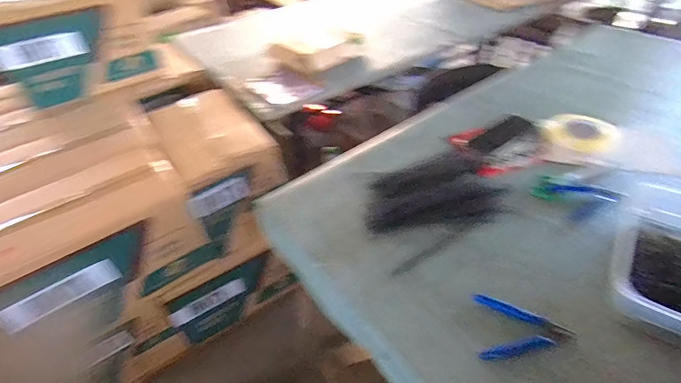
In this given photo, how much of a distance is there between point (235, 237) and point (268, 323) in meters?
0.471

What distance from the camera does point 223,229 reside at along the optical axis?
3.568 feet

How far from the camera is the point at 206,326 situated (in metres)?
1.259

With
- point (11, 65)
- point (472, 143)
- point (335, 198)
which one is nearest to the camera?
point (335, 198)

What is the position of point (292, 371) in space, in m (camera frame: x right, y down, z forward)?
(-0.180, 0.679, 1.440)

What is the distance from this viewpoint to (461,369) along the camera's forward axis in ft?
1.490

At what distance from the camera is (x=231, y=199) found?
105.0 centimetres

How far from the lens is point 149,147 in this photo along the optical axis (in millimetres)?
1103

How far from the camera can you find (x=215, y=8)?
2.535m

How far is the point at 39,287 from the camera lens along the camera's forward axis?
0.846 m

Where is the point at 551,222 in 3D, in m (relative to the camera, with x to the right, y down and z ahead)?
(0.338, 0.049, 0.612)

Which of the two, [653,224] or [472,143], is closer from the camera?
[653,224]

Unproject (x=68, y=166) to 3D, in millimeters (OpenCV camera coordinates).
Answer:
(-733, -68, 1028)

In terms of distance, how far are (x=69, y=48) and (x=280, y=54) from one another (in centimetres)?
69.2

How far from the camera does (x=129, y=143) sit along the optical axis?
1124 millimetres

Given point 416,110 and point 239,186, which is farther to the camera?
point 416,110

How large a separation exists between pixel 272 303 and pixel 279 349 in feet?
0.629

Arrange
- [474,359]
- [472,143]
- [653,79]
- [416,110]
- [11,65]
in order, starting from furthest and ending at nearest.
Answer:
[416,110]
[11,65]
[653,79]
[472,143]
[474,359]

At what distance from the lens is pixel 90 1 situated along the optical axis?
1244 millimetres

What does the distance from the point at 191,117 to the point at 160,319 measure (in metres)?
0.617

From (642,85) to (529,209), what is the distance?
1.914ft

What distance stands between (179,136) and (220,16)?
174.1 centimetres

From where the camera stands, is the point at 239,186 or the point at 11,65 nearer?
the point at 239,186
